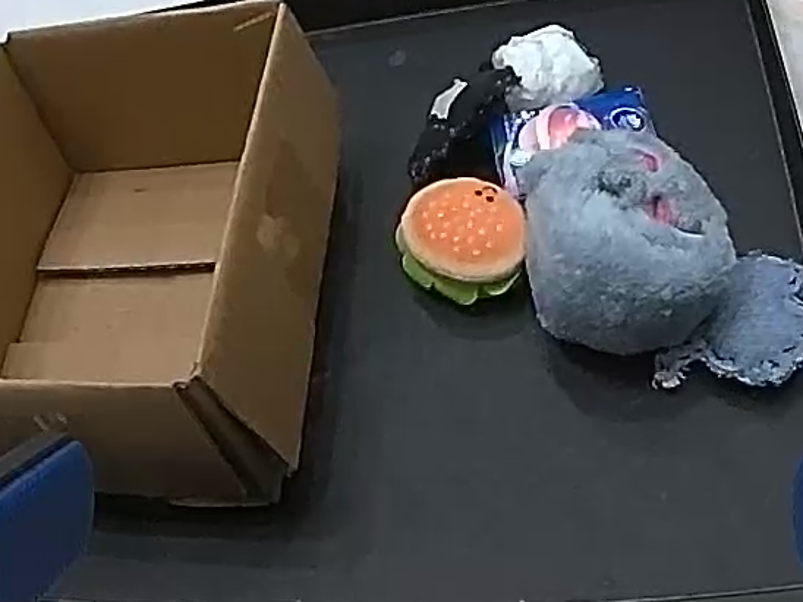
**gripper aperture needed for the blue-grey fuzzy plush at (626, 238)?
(a) 29.2 centimetres (b) 14.8 centimetres (c) 7.5 centimetres (d) 3.8 centimetres**
c

**Which is nearer in depth, the small orange-and-green burger-shaped plush at (463, 230) or the blue-grey fuzzy plush at (626, 238)?
(a) the blue-grey fuzzy plush (b) the small orange-and-green burger-shaped plush**
a

**Tell me how far it is between the blue-grey fuzzy plush at (626, 238) and the small orange-and-green burger-shaped plush at (463, 230).
(a) 3.6 centimetres (b) 5.4 centimetres (c) 8.1 centimetres**
c

